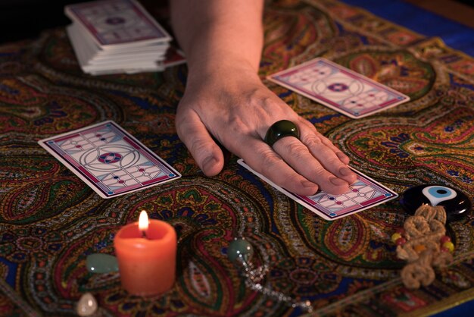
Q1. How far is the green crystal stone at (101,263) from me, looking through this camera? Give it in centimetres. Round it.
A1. 82 cm from the camera.

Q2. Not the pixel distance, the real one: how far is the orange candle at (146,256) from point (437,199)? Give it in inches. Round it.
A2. approx 10 in

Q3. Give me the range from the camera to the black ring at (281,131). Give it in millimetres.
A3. Maybe 939 mm.

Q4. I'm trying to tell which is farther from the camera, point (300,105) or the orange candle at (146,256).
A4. Point (300,105), I'd say.

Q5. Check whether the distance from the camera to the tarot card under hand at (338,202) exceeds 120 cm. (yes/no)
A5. No.

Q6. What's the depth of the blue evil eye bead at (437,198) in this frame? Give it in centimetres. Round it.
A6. I'd estimate 89 cm.

